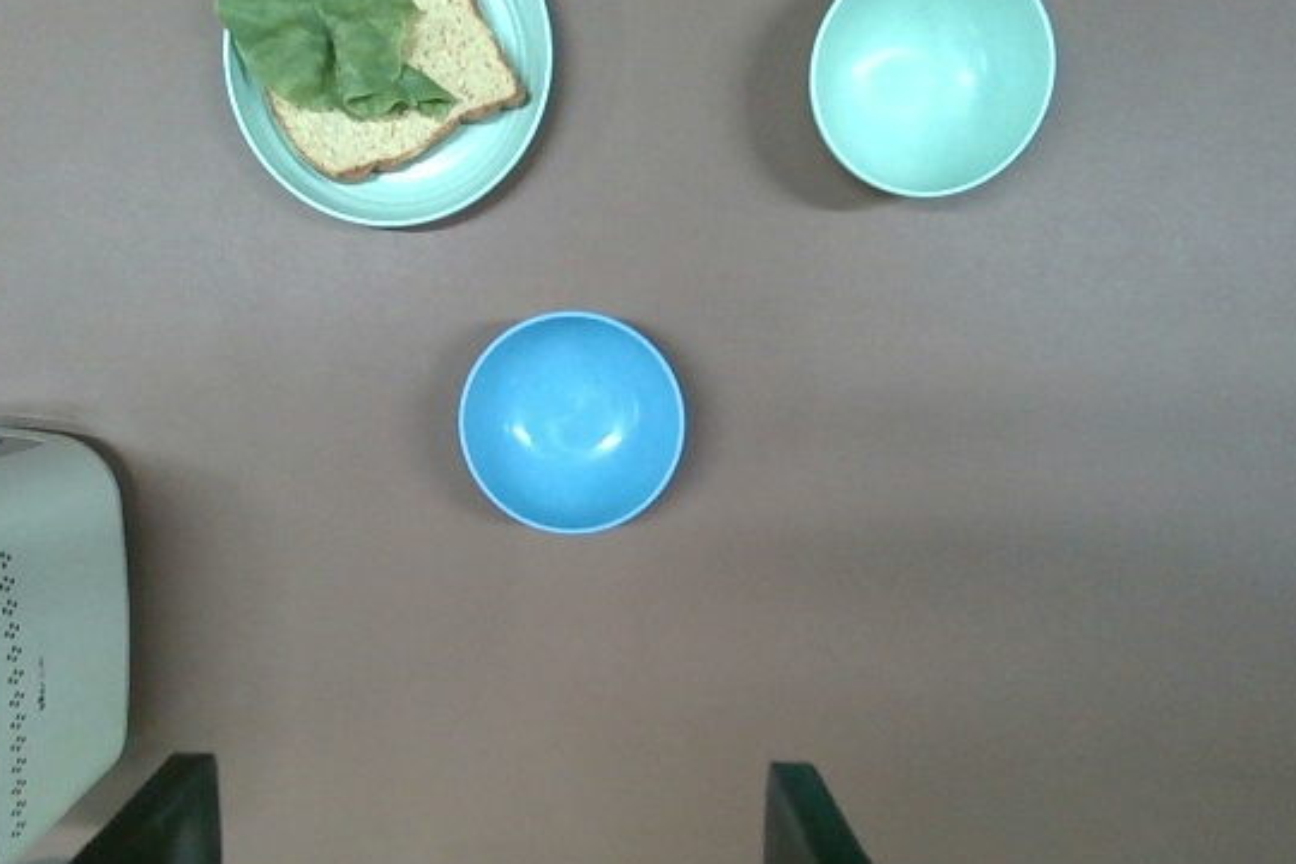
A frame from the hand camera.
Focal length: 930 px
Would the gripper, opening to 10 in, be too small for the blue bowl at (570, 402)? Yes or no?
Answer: no
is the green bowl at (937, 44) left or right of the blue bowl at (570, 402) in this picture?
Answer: right
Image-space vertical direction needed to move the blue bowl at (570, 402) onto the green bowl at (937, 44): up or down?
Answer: up
